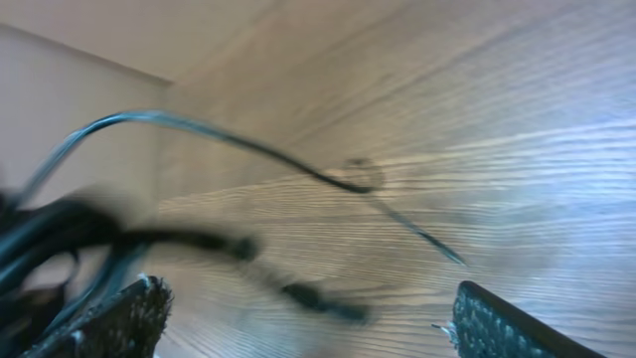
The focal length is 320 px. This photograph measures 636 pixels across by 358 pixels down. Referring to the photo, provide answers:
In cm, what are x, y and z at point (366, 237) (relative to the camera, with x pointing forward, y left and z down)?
(44.4, -7.0, 8.2)

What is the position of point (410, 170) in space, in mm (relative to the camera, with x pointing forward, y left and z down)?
(408, -121, -9)

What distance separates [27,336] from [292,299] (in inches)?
14.96

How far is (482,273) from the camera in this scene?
33.6 cm

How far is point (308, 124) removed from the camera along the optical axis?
0.552m

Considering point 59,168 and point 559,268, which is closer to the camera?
point 559,268

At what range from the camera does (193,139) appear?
869 millimetres

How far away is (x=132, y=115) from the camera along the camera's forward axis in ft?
3.259

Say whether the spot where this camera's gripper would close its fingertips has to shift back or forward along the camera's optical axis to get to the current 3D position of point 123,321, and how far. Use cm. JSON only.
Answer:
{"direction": "back", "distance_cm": 2.2}

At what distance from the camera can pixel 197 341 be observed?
0.737m

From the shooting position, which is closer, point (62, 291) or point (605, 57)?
point (62, 291)

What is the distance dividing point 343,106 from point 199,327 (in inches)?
23.57

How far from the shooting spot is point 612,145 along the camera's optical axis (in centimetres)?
27.7

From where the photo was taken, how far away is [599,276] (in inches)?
10.73

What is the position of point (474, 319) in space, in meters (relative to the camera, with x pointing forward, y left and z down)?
(0.083, -0.042, 0.037)

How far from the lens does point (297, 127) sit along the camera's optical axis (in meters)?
0.573

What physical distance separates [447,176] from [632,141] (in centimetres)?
15.7

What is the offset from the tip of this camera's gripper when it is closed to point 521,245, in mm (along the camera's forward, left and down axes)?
(220, -203, 32)

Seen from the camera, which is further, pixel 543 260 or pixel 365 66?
pixel 365 66

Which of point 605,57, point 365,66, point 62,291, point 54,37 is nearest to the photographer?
point 62,291

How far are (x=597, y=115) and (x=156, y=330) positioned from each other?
37.0cm

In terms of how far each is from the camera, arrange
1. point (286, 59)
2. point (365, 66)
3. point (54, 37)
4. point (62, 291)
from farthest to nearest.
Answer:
point (54, 37) > point (286, 59) > point (365, 66) > point (62, 291)

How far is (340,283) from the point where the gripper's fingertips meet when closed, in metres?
0.391

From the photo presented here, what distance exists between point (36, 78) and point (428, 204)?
101.5cm

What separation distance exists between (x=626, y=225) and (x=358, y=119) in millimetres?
314

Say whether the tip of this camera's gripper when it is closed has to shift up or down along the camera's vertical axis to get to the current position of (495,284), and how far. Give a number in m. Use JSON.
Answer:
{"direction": "down", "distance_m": 0.075}

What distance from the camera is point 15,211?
221 millimetres
